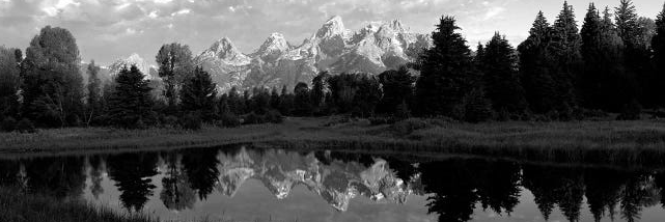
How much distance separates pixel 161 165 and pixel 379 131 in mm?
25443

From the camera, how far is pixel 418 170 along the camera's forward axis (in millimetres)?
28875

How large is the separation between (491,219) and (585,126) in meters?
26.7

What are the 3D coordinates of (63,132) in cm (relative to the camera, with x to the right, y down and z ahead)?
(-3073, 244, 5407)

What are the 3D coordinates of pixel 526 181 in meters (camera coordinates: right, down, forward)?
(9.62, 3.48, 23.74)

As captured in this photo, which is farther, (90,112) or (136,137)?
(90,112)

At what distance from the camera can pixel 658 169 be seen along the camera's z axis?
24.8 meters

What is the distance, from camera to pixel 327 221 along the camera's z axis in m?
16.2

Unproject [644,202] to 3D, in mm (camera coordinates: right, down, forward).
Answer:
(11840, 3485, 18203)

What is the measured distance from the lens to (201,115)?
75958 mm

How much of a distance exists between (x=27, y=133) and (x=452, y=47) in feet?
168

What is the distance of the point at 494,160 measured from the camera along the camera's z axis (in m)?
31.2

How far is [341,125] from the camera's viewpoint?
220ft

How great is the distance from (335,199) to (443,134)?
2216 centimetres

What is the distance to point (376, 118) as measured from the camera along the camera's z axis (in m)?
62.1

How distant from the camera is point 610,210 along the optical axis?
17238mm

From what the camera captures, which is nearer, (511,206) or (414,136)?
(511,206)

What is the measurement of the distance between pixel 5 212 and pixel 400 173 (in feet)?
66.2

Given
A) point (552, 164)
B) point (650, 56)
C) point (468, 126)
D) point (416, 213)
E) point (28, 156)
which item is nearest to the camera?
point (416, 213)

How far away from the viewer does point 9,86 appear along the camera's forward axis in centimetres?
7168

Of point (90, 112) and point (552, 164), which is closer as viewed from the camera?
point (552, 164)

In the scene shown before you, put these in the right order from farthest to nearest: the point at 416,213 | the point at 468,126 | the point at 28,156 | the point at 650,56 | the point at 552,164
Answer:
the point at 650,56 > the point at 468,126 > the point at 28,156 > the point at 552,164 > the point at 416,213

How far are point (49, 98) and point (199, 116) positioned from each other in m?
20.1
